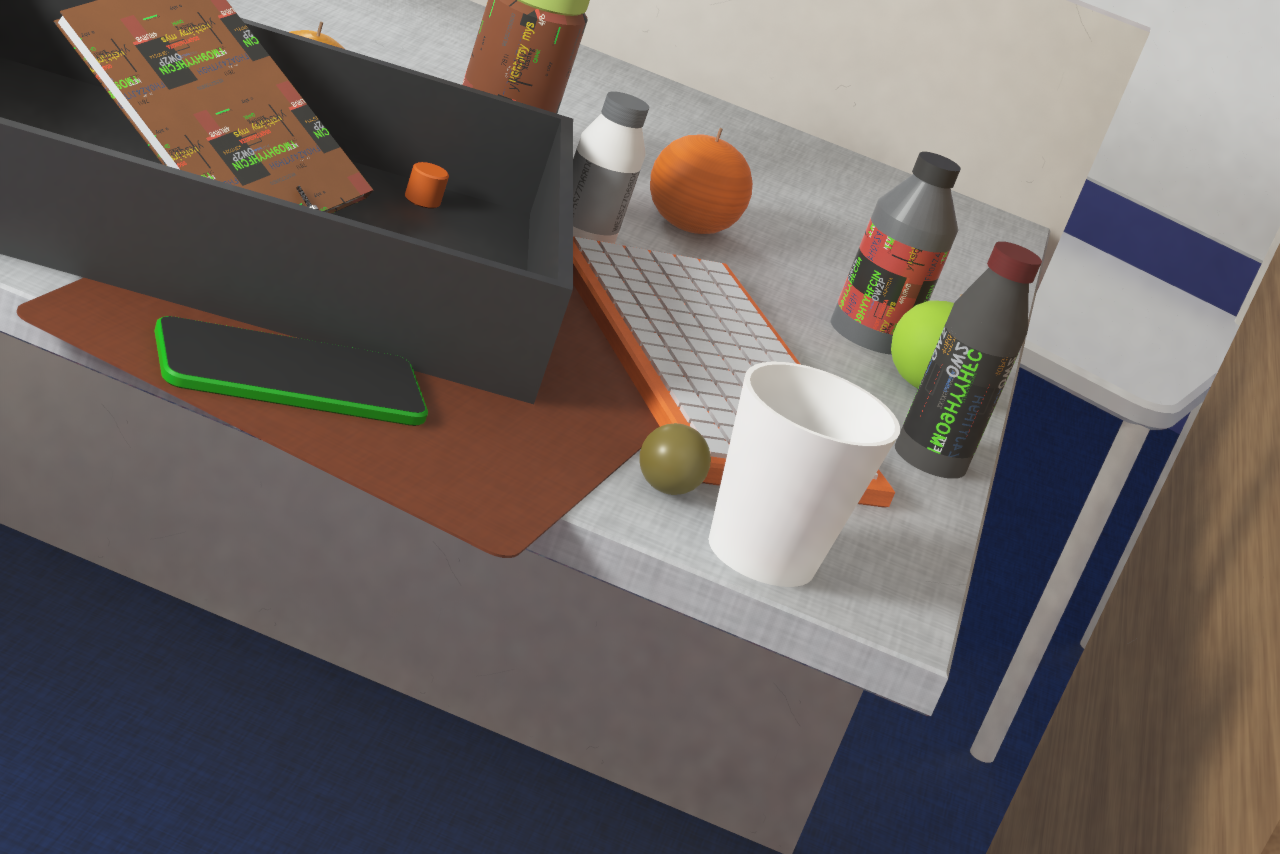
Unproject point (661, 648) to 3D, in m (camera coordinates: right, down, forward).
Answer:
(0.021, 0.212, 2.189)

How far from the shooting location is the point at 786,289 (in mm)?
1621

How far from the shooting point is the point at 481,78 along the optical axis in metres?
1.617

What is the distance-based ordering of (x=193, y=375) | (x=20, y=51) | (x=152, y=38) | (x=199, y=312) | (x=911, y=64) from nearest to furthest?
(x=193, y=375), (x=199, y=312), (x=152, y=38), (x=20, y=51), (x=911, y=64)

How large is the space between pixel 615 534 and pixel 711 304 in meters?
0.326

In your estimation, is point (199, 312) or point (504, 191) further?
point (504, 191)

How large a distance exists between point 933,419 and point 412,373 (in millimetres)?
332

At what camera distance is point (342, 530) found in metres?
2.223

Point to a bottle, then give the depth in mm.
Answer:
(608, 167), 1532 mm

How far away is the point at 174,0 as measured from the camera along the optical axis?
1.428 m

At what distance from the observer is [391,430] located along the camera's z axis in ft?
4.046

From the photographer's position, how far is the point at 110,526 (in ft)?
7.487

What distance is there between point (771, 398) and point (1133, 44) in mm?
785

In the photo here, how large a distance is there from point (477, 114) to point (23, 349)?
2.809 ft

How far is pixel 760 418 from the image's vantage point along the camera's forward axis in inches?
46.53

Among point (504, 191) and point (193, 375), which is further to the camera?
point (504, 191)

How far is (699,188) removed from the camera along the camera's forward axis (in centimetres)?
161.9

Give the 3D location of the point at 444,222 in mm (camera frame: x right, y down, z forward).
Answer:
(-129, -135, 1513)

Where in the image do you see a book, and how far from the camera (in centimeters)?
[211,98], 140.1 centimeters
